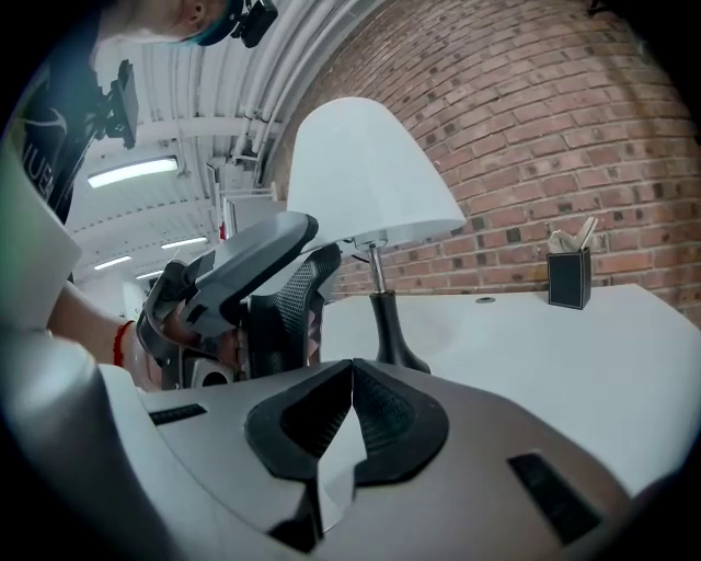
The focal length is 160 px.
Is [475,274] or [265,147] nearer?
[475,274]

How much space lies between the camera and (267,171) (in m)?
1.96

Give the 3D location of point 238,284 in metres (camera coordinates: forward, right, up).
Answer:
(0.084, -0.065, -0.004)

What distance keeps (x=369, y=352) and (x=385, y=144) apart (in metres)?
0.34

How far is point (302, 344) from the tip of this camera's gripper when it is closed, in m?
0.03

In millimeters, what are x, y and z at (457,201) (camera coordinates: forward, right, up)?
(476, 358, 262)

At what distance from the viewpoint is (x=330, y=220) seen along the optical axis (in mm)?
114

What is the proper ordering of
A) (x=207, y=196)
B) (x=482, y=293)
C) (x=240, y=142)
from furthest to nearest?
(x=207, y=196) → (x=240, y=142) → (x=482, y=293)

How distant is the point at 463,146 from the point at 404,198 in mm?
587

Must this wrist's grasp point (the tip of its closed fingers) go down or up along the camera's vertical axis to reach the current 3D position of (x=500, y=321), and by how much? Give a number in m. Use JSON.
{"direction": "down", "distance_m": 0.041}

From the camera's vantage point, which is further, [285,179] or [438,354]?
[285,179]

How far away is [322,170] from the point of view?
0.13 metres

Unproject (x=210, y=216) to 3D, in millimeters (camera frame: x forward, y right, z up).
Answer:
(3108, -3356, 1475)

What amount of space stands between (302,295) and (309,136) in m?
0.17

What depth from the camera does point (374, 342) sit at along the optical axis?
37.1 centimetres

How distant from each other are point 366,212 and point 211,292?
4.22 inches

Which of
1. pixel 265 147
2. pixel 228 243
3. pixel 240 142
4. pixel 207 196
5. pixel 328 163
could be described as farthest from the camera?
pixel 207 196

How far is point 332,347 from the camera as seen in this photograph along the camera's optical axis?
0.39m

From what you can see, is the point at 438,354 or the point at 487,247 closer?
the point at 438,354

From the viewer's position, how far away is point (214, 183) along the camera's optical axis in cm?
180.7

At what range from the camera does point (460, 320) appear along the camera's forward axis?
35.1 cm

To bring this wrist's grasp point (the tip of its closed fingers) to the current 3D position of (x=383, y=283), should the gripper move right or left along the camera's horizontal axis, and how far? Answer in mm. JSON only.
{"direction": "right", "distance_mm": 49}

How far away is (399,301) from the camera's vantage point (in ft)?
2.14

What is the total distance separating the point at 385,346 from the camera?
0.22 metres

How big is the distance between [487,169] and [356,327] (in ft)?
2.12

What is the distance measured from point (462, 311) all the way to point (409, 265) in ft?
1.09

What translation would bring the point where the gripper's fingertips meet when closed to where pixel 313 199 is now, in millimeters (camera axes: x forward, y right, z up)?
(20, -24, 117)
